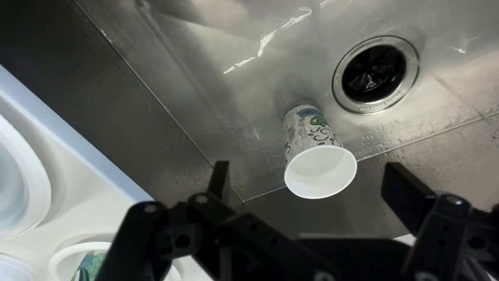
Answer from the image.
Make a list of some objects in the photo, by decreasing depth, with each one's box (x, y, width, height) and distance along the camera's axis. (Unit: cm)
metal sink drain: [332, 36, 86, 77]; 39.8 cm
white paper cup: [284, 105, 73, 94]; 35.9 cm
white paper cup: [49, 242, 62, 39]; 32.7 cm

